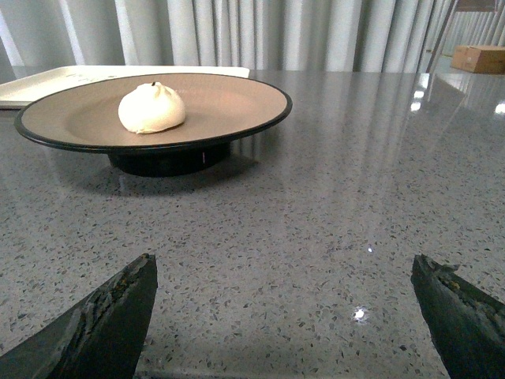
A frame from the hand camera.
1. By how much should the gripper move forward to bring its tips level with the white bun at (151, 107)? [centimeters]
18.7 cm
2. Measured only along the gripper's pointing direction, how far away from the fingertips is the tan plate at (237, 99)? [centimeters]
26.1 cm
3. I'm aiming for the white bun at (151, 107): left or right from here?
left
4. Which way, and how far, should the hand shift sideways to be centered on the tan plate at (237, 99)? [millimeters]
25 mm to the left
